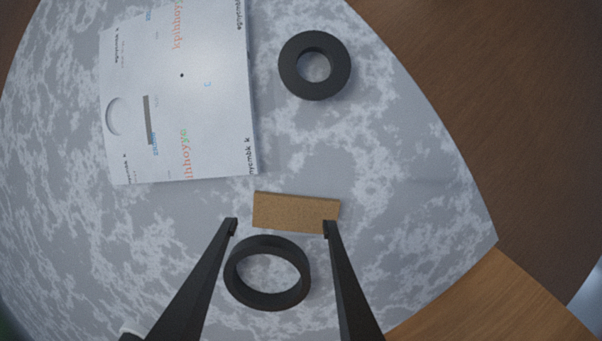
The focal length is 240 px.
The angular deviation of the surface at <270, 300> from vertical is 0°.
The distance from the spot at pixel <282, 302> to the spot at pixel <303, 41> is 271 mm.
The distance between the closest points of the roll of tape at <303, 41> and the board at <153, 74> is 27 mm.
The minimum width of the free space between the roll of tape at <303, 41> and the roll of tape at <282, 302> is 141 mm.
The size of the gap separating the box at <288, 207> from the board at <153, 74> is 19 mm.
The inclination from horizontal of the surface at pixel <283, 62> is 0°.
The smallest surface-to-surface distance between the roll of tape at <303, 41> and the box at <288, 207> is 91 mm.
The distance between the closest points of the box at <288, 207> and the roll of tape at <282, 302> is 11 mm.
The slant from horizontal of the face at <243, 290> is 90°.
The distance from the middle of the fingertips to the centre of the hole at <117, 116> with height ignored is 196 mm.
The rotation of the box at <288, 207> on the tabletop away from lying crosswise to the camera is 7°.
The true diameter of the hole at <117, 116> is 41 mm.
